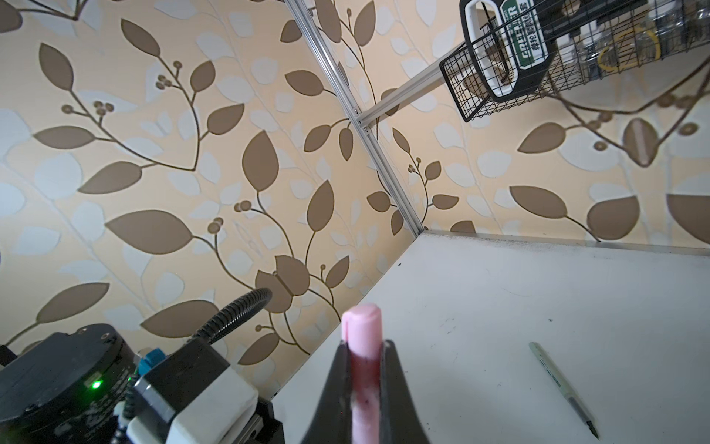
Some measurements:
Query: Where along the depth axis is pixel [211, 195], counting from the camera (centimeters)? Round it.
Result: ~64 centimeters
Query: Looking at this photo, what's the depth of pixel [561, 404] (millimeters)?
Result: ~321 millimeters
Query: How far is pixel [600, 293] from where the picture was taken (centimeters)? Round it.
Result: ~40 centimeters
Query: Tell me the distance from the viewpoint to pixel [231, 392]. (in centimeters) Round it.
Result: ~12 centimeters
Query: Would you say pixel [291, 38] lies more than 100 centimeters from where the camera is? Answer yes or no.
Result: No
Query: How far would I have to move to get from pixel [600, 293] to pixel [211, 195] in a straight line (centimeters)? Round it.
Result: ~82 centimeters
